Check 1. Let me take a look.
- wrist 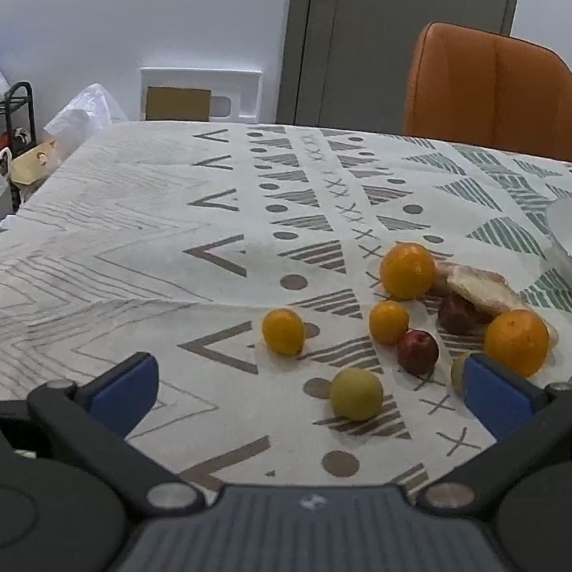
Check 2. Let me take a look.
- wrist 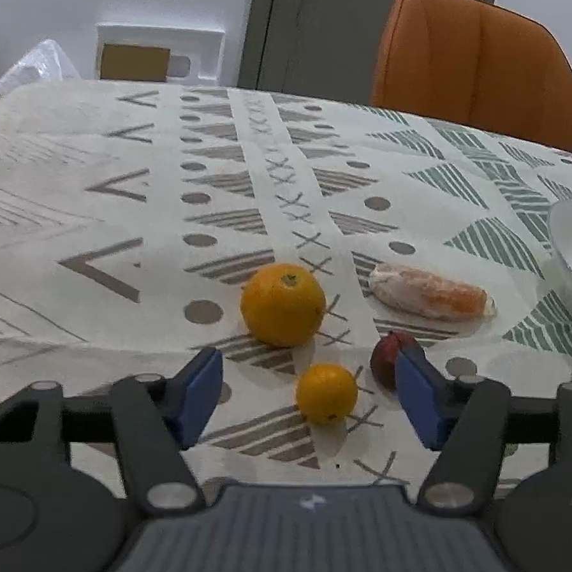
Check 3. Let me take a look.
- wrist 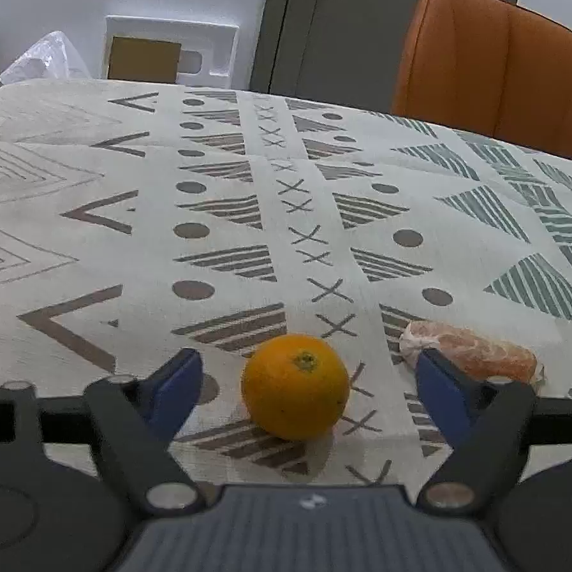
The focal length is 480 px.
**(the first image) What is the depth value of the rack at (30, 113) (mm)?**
Roughly 1611 mm.

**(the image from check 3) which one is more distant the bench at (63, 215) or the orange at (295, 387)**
the bench

